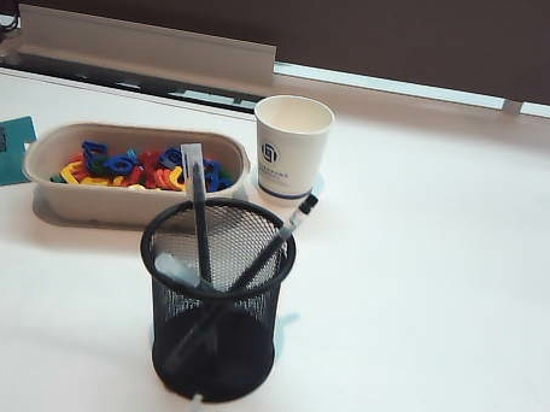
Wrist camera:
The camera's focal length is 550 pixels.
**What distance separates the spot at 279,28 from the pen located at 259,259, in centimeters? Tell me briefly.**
~49.3 centimeters

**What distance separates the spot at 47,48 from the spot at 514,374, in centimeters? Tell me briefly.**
~71.7 centimeters

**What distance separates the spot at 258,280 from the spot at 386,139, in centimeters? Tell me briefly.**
~37.8 centimeters

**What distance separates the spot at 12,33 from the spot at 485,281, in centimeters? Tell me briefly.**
~72.3 centimeters

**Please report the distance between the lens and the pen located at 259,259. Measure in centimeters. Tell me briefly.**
32.6 centimeters or so.

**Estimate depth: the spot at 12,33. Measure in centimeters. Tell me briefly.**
Roughly 79.8 centimeters.

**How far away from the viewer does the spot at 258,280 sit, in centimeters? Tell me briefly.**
Roughly 33.1 centimeters.

